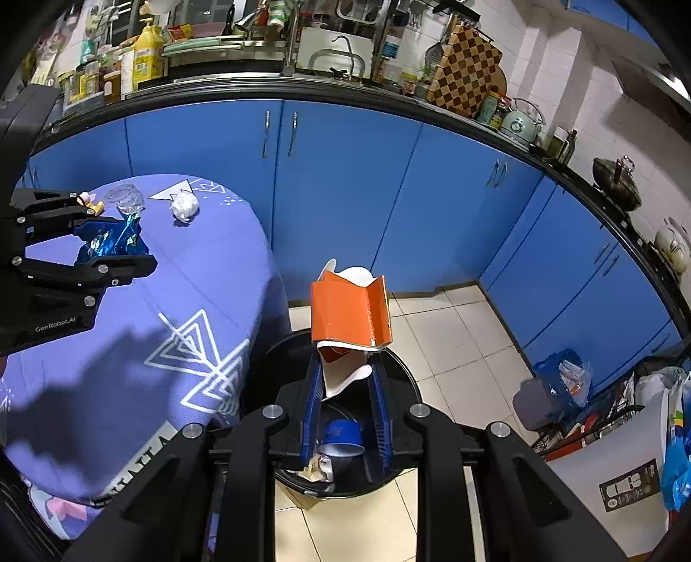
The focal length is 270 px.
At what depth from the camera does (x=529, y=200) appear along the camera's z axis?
3.115 feet

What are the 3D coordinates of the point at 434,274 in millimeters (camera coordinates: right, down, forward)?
(401, -85, 1144)

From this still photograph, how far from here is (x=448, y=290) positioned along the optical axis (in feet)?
4.262

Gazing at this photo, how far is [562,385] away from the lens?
670 millimetres

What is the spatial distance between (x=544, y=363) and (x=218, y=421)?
3.715ft

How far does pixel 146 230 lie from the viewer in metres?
0.310

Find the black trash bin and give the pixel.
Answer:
[402, 376]

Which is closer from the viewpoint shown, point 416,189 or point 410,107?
point 410,107

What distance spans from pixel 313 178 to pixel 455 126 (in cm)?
44.5

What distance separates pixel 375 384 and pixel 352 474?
0.440 metres

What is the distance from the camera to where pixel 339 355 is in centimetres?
11.7

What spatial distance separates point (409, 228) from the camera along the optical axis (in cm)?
88.8

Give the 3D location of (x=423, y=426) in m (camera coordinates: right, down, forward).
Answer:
(0.023, 0.040, 0.069)

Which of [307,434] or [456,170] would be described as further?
[456,170]

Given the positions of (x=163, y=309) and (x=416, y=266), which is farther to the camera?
(x=416, y=266)

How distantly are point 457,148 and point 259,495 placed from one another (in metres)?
0.868

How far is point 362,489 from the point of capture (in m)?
0.221

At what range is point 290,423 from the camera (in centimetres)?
7.4

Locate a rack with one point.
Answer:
(623, 413)
